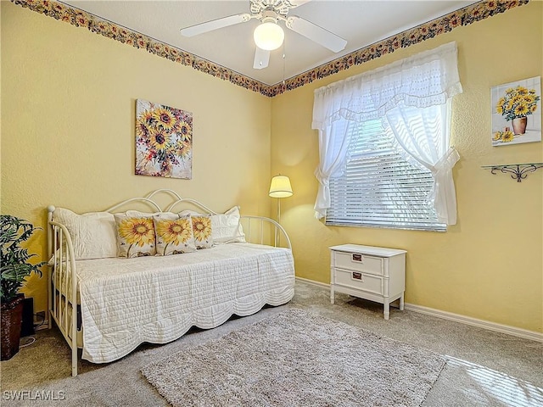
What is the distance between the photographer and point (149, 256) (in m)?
2.47

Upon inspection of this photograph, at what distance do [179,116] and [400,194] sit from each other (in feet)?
7.82

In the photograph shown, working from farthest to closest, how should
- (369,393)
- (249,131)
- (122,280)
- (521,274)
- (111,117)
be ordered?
(249,131) → (111,117) → (521,274) → (122,280) → (369,393)

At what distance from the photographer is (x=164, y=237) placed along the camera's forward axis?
256 centimetres

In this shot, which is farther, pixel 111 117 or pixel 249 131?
pixel 249 131

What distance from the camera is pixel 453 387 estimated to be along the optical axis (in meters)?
1.56

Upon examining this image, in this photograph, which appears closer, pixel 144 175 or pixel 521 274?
pixel 521 274

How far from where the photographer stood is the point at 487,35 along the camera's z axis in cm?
235

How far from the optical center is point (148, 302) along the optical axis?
1.96 meters

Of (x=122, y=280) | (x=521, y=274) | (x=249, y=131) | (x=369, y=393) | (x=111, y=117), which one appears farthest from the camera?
(x=249, y=131)

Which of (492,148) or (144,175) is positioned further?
(144,175)

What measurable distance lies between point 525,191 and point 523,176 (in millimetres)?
106

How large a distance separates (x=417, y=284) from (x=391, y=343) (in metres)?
0.88

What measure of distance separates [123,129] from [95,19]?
0.95m

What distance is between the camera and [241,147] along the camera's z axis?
3809mm

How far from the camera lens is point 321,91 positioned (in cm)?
344

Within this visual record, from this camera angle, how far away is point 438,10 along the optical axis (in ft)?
8.20

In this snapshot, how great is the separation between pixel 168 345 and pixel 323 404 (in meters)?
1.12

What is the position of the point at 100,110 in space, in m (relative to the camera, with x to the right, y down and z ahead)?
(-1.53, -0.83, 2.68)

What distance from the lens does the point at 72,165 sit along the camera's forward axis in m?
2.53

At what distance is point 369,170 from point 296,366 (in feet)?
6.75

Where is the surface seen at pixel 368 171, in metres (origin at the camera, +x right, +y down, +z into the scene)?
(1.01, -0.33, 3.10)

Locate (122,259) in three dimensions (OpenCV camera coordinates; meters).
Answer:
(-1.18, 0.44, 2.37)
